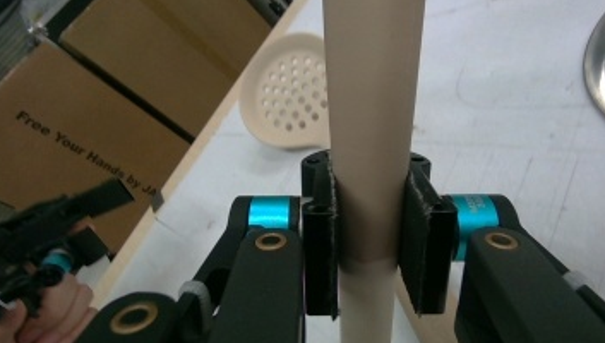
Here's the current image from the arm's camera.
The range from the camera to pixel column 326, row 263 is 0.076 metres.
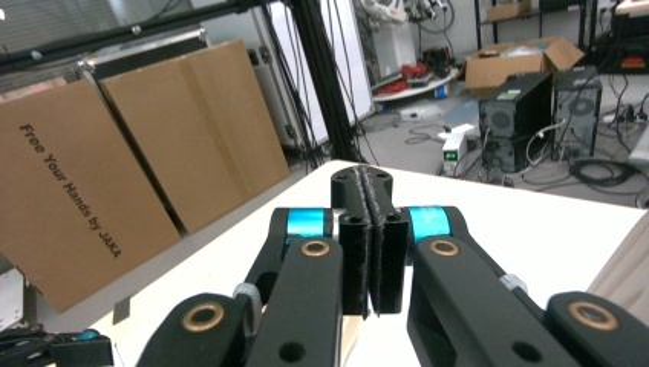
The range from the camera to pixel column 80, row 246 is 1.538 metres.
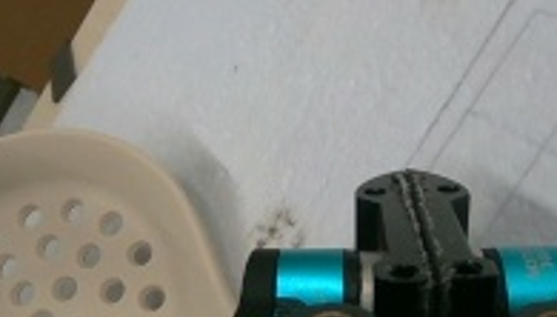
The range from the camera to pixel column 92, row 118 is 0.268 metres.
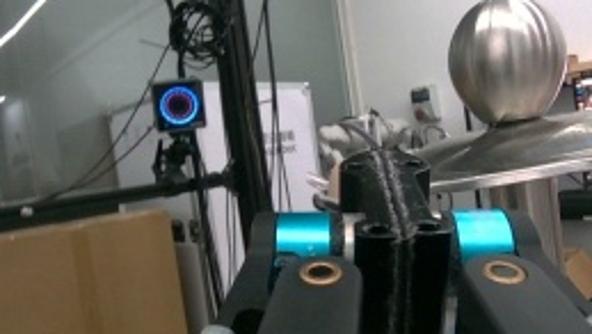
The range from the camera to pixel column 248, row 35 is 1.469 metres.
